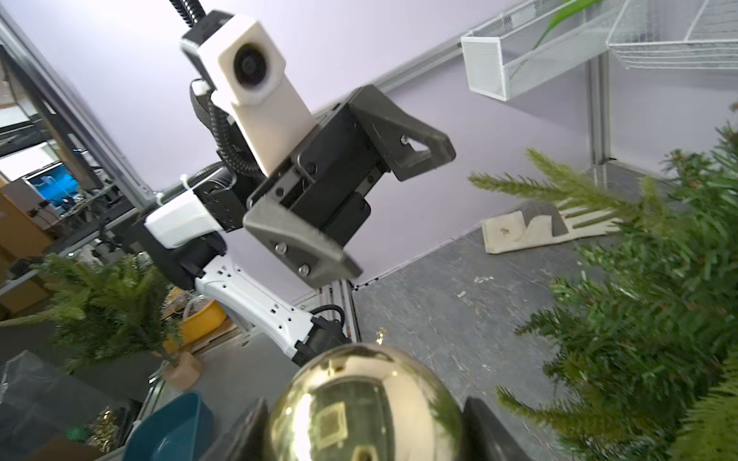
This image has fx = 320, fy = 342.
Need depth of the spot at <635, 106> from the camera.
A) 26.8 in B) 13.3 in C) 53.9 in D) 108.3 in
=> A) 26.8 in
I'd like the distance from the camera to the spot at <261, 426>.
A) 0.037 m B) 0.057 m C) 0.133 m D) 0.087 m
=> D) 0.087 m
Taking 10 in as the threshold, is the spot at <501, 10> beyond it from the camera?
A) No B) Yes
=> B) Yes
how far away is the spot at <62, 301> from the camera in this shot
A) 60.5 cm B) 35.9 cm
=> A) 60.5 cm
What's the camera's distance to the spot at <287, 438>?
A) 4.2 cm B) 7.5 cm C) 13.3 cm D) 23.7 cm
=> B) 7.5 cm
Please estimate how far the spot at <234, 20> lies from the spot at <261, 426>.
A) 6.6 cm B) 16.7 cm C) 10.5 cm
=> B) 16.7 cm
